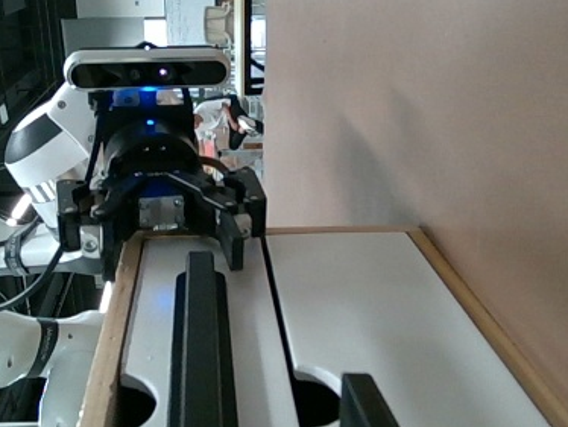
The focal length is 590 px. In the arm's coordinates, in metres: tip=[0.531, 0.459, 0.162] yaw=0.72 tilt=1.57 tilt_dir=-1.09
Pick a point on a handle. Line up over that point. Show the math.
Handle: pixel (204, 394)
Spot straight below the gripper: right of the picture
Gap right in the picture ≈ 0.014 m, ignoring height (the point only appears left of the landing spot because of the viewpoint)
Gap up in the picture ≈ -0.046 m
Picture right, in the arm's axes = (cos(yaw), sin(yaw)) = (cos(0.72), sin(0.72)) = (0.752, 0.659)
Picture up, in the arm's axes = (-sin(yaw), cos(yaw)) = (-0.659, 0.752)
Move = gap right × picture right + gap up × picture up = 0.014 × (0.752, 0.659) + (-0.046) × (-0.659, 0.752) = (0.041, -0.025) m
Target = tip + move = (0.531, 0.459) + (0.041, -0.025) = (0.572, 0.434) m
Distance to move = √(0.041² + (-0.025)²) = 0.048 m
Lined up before the move (within 0.02 m)? 0.048 ≥ 0.02, so no
